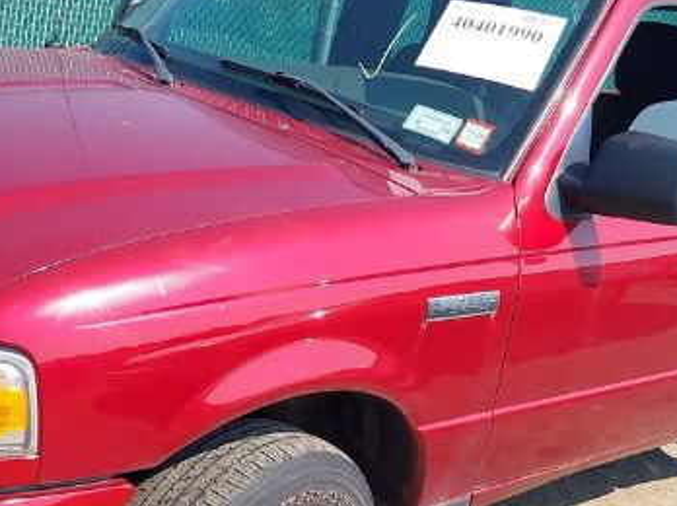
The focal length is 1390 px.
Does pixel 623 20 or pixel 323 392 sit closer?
pixel 323 392

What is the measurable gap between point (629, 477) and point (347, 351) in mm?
2869

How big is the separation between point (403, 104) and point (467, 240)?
573mm

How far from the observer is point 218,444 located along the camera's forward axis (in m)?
3.00

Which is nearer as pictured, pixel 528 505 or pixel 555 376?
pixel 555 376

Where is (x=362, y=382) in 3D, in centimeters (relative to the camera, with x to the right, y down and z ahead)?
(5, 29, 314)

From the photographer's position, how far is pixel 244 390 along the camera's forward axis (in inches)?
114

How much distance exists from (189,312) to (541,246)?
113 centimetres

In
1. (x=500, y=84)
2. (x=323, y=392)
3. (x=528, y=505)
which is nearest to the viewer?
(x=323, y=392)

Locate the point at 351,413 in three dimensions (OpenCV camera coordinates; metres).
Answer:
(0.03, 0.40, 3.50)

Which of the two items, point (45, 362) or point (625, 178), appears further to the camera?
point (625, 178)

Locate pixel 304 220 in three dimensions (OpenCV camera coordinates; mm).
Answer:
(-75, -69, 3054)

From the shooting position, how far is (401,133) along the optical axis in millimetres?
3672

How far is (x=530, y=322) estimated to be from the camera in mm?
3544

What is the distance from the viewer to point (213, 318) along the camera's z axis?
2.80m

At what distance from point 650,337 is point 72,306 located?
1983 mm

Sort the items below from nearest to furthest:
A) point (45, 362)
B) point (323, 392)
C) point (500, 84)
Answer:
point (45, 362)
point (323, 392)
point (500, 84)

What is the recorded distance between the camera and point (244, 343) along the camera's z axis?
2866mm

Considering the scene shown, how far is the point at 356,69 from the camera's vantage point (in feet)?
12.8

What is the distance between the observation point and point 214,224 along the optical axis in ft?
9.57

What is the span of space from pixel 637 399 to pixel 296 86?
136cm

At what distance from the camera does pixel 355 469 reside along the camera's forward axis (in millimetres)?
3229

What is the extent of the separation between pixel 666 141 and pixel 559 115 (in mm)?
293
